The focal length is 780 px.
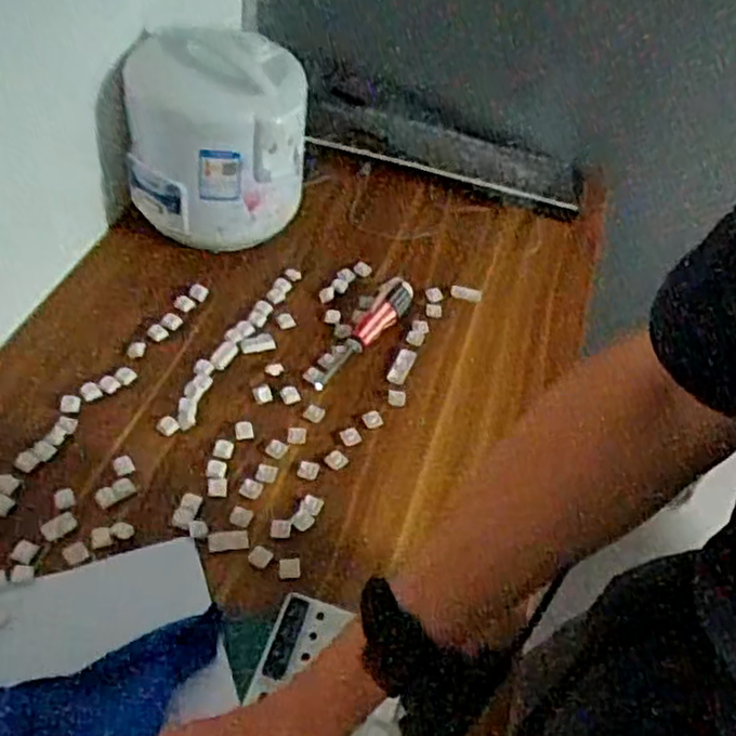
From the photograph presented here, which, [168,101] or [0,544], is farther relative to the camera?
[168,101]

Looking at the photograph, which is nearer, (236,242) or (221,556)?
(221,556)

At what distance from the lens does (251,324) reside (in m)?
0.925

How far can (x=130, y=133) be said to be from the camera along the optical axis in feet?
3.140

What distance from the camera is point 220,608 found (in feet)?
2.205

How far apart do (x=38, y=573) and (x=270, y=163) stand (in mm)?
529

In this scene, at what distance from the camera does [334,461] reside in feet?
2.613

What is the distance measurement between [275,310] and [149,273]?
0.173 meters

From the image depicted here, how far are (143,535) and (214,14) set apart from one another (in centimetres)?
76.1

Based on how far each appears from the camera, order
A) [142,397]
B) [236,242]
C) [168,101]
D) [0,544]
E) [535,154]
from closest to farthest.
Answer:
[0,544]
[142,397]
[168,101]
[236,242]
[535,154]

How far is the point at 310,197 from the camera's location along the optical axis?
3.608 ft

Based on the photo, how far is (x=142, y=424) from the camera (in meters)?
0.812

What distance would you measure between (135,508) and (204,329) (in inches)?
9.71

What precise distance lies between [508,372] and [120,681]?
1.621 ft

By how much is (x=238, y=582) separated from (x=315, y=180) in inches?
24.54

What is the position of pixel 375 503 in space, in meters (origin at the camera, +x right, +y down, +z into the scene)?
(0.007, 0.134, 0.771)

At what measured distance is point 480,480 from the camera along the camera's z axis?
30.53 inches

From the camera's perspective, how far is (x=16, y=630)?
0.674m

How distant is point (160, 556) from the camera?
714 mm

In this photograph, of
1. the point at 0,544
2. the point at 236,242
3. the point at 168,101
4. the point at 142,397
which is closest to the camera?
the point at 0,544

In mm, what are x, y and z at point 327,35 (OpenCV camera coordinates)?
(-55, -449, 1055)

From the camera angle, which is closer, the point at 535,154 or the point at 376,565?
the point at 376,565

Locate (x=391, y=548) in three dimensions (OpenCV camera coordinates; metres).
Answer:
(0.022, 0.170, 0.740)
